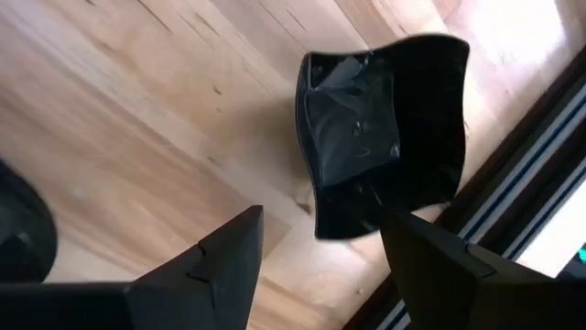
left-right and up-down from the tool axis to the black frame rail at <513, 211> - 14.6 cm to the right / 5.0 cm down.
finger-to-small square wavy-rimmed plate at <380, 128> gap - 6.9 cm.
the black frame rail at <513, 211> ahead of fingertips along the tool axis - 9.4 cm.
